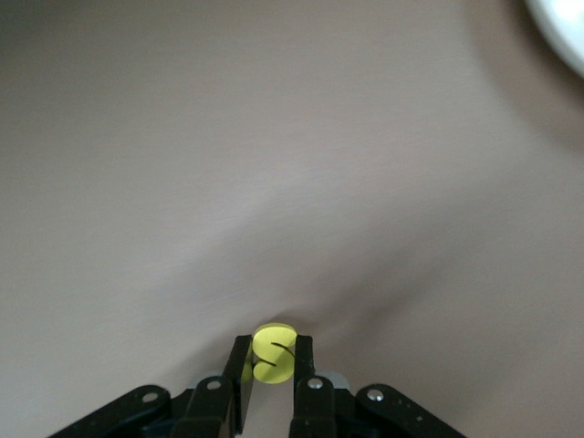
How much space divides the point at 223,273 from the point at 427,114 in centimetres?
14.4

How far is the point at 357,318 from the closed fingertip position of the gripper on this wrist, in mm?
52

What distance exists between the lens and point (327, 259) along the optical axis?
19.2 cm

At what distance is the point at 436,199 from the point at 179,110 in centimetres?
15.2

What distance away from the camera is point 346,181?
19.6 cm

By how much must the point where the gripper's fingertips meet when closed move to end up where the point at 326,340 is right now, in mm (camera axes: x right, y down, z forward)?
(27, 1, 25)

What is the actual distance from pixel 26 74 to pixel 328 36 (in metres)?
0.17

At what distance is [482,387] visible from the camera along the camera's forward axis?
18.8 cm

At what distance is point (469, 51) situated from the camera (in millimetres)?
202

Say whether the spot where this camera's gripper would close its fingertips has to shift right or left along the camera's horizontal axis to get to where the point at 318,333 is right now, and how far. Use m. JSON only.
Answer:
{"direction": "right", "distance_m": 0.023}

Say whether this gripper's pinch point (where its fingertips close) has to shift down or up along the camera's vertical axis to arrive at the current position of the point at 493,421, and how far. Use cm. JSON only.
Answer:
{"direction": "down", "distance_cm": 4.3}

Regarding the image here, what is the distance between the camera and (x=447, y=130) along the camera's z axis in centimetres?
19.8

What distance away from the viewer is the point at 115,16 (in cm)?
20.1

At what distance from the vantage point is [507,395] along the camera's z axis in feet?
0.61

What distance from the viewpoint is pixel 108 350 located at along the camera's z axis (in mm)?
188

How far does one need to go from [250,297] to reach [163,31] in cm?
15.9

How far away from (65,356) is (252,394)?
0.10 meters

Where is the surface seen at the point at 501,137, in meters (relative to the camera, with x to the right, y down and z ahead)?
(0.117, -0.048, 0.198)

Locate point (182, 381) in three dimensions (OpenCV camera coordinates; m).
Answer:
(-0.060, 0.085, 0.187)

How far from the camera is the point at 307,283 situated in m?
0.19

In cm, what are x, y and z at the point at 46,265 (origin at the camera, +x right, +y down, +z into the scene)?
(-13.5, 2.3, 19.1)

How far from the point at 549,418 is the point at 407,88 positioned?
0.20 m
